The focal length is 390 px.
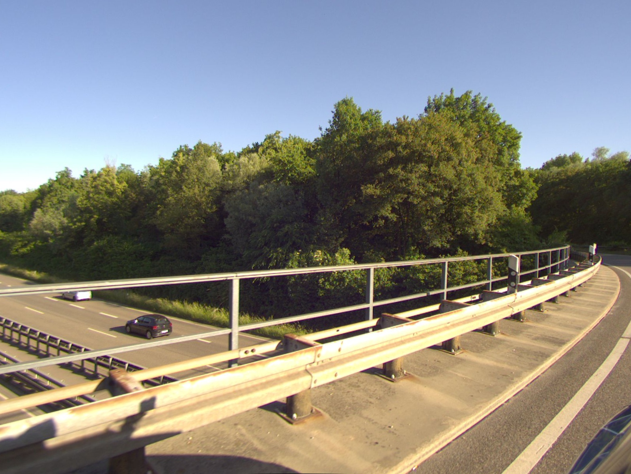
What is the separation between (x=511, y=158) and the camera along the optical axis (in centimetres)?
3599

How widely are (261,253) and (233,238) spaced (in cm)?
528

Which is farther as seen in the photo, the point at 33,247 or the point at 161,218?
the point at 33,247

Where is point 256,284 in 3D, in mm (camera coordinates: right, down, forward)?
(-5305, 4061, 34919)

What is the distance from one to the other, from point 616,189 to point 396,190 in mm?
49570

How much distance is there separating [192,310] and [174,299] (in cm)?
762

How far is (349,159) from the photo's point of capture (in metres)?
30.6

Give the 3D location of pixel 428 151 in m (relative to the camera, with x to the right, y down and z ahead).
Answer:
(8.06, -5.89, 28.29)

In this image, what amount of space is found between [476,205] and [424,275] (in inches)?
292

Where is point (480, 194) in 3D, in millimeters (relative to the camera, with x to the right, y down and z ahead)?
(12106, -3001, 29368)

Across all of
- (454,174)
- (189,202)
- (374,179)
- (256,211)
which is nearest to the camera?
(454,174)

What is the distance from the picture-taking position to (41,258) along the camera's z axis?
6219 cm

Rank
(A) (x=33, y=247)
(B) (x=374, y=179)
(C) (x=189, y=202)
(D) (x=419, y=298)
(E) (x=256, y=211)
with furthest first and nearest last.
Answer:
(A) (x=33, y=247)
(C) (x=189, y=202)
(E) (x=256, y=211)
(B) (x=374, y=179)
(D) (x=419, y=298)

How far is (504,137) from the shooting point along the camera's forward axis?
36.7 metres

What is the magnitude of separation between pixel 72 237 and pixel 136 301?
2912 cm

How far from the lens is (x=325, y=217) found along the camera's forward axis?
34401 millimetres

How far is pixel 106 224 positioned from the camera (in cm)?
5719

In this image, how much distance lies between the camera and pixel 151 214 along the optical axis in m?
50.5

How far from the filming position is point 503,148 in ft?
119

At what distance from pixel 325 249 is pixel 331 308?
5412 millimetres

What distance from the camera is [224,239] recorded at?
150 feet

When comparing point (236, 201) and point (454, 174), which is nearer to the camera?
point (454, 174)
